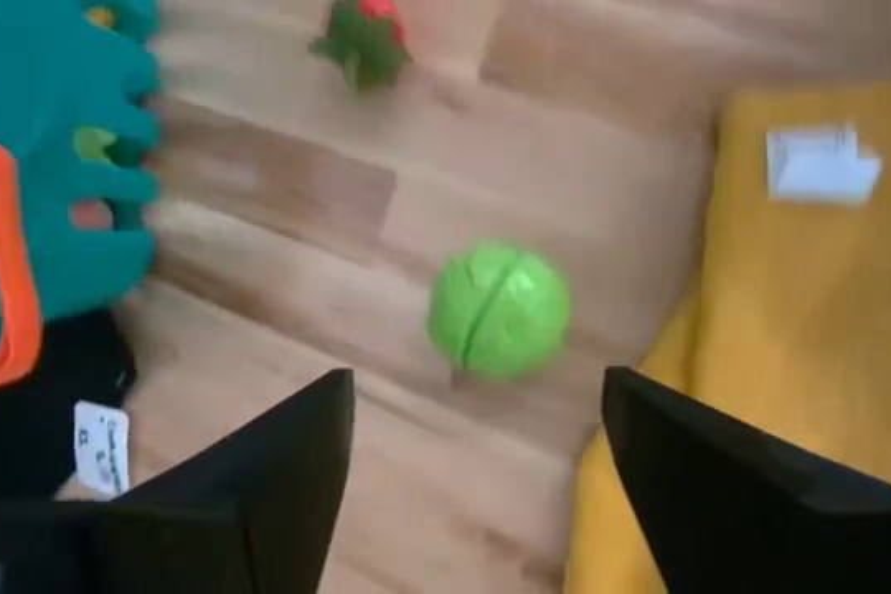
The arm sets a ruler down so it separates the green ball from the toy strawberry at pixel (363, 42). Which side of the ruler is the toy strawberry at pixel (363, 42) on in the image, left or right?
left

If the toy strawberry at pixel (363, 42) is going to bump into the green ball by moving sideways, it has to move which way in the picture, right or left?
right

